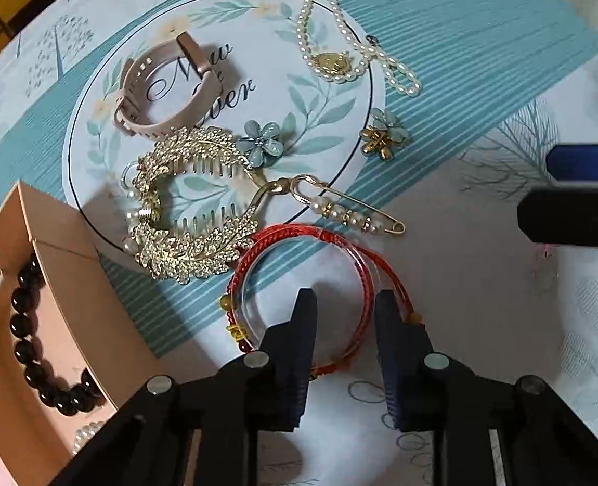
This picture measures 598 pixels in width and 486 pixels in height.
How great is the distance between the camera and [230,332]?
0.132m

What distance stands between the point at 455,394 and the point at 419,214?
88mm

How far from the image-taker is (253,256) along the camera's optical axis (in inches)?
5.35

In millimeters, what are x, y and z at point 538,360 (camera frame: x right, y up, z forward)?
(113, -60, 116)

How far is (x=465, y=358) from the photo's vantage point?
4.75 inches

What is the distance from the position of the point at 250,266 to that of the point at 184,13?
190 millimetres

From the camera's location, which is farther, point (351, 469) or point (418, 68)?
point (418, 68)

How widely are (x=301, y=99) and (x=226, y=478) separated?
15.7 cm

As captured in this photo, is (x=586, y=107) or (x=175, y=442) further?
(x=586, y=107)

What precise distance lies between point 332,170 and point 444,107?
0.234 feet

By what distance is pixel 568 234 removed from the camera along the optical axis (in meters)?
0.071

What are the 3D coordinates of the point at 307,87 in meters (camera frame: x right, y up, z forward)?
(0.003, 0.081, 0.153)

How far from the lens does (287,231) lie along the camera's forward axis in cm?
13.6

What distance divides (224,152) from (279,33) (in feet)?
0.289

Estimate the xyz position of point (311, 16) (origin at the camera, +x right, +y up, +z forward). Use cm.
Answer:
(0.3, 14.2, 16.5)

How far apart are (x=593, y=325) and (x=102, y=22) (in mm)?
418

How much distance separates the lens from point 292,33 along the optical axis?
163 mm

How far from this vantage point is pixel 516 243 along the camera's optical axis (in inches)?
5.03

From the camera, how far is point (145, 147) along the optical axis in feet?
0.510

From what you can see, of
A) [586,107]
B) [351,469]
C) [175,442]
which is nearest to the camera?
[175,442]

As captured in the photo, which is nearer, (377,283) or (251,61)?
(377,283)

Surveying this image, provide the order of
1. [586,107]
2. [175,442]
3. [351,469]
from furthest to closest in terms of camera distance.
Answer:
[586,107], [351,469], [175,442]

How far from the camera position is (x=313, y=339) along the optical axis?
3.95 inches
